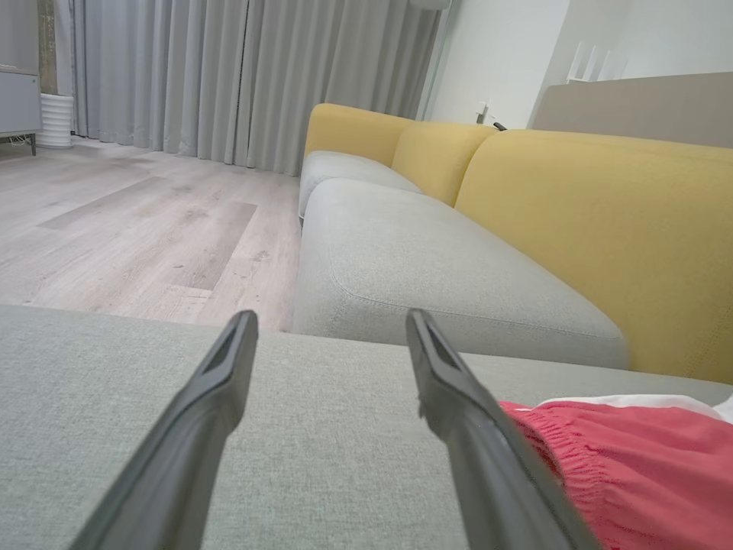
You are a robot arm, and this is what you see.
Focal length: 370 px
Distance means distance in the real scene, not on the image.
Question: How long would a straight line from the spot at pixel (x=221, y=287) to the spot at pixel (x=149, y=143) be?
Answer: Approximately 273.1 cm

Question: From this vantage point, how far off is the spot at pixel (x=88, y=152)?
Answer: Approximately 252.4 cm

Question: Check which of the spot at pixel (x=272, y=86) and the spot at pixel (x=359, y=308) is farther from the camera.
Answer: The spot at pixel (x=272, y=86)

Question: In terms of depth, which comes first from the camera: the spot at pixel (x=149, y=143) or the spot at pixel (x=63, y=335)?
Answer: The spot at pixel (x=63, y=335)

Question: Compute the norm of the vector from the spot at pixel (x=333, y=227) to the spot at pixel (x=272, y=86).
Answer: Approximately 285.0 cm

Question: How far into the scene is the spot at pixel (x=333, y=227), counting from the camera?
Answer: Approximately 86.9 cm

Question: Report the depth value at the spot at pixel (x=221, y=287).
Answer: Approximately 116.4 cm

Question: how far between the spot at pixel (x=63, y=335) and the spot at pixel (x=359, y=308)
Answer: Approximately 37.2 cm

